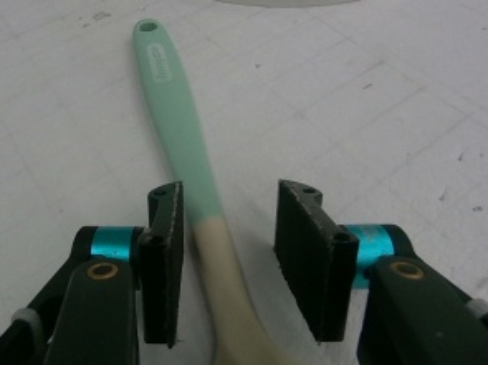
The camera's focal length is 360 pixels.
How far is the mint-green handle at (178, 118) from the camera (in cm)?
14.2
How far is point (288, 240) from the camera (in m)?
0.087
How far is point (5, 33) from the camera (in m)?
0.174
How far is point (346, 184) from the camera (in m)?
0.121
